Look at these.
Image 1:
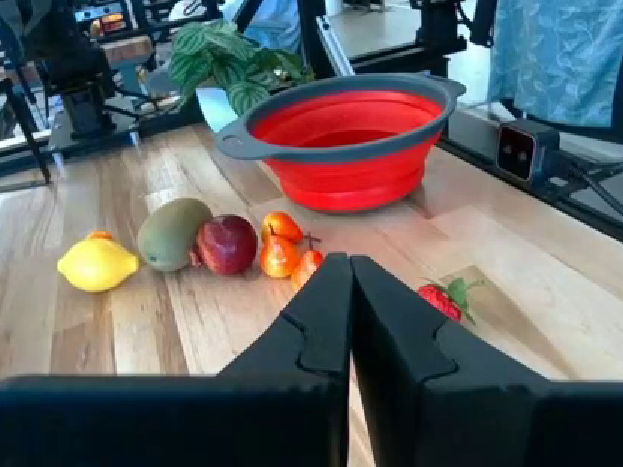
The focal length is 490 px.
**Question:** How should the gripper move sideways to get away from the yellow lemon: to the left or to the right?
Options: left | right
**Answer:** right

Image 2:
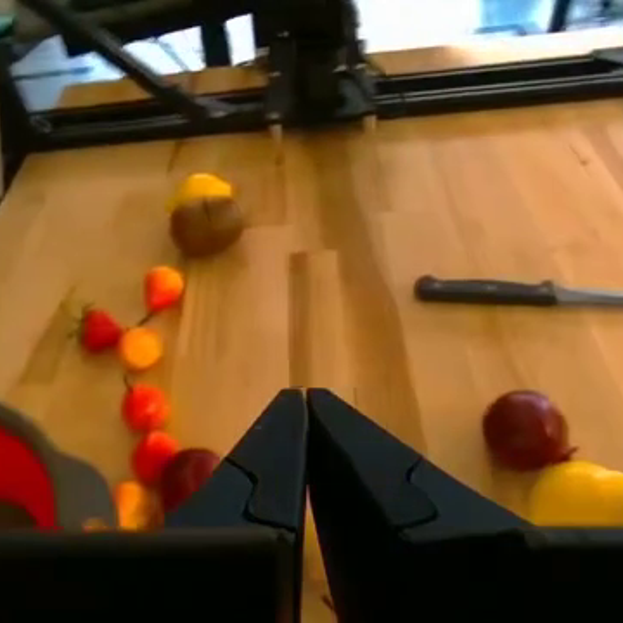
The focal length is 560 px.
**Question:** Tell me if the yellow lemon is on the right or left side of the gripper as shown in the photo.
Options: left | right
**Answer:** left

